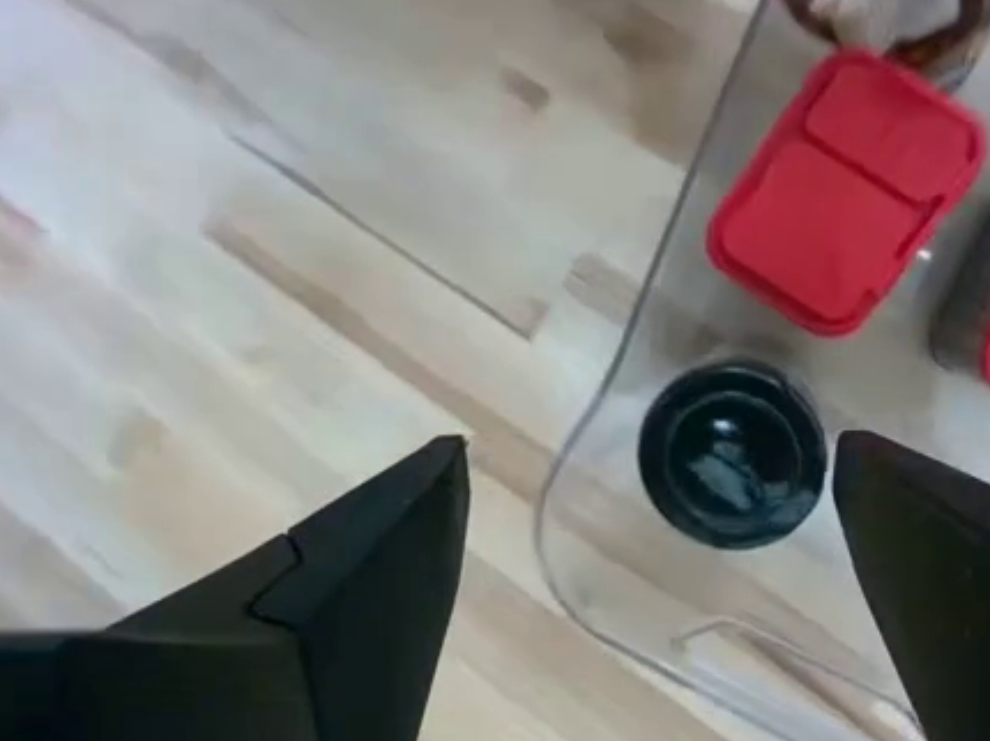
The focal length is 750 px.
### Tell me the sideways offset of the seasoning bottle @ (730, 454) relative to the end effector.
right by 19 millimeters

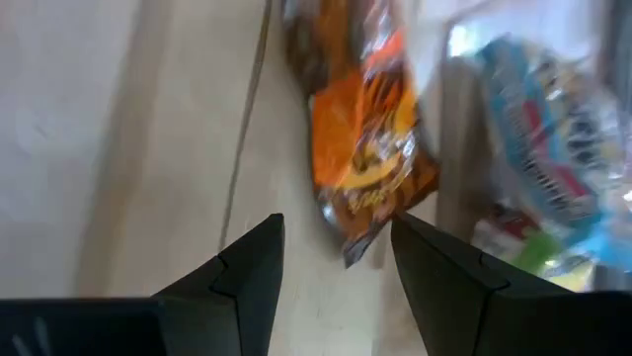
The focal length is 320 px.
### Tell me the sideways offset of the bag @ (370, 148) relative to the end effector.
right by 15 millimeters

